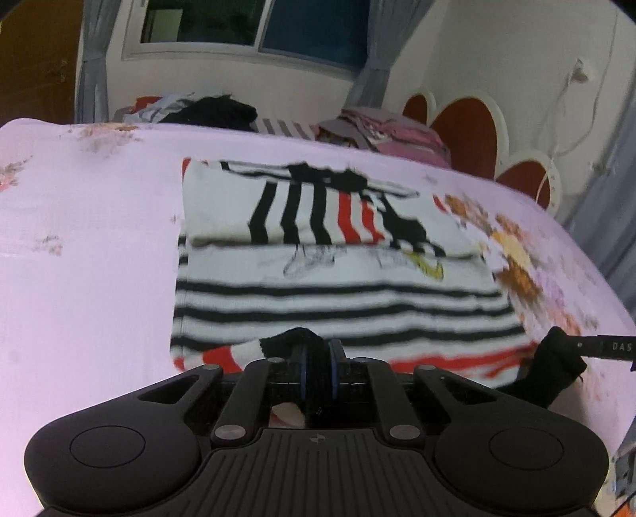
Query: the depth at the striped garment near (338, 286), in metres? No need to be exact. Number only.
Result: 0.32
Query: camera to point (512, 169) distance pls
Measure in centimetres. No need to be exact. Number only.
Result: 115
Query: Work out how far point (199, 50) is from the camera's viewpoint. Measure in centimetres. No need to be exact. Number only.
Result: 137
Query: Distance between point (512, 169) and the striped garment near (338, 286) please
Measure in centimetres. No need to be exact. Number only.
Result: 135
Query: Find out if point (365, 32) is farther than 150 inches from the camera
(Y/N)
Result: N
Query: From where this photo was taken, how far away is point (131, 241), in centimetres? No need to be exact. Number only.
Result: 29
